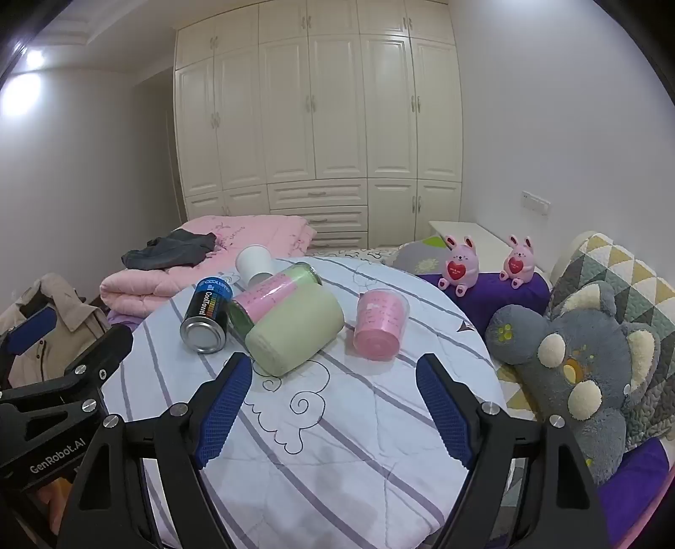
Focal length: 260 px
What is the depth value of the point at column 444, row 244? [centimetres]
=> 134.7 cm
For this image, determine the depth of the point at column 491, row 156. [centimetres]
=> 131.6 cm
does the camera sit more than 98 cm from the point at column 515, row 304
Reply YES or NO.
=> NO
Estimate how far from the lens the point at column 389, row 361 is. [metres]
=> 0.298 m
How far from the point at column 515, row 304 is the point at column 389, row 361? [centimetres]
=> 62.6 cm
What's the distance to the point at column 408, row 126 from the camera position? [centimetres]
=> 164.7 cm
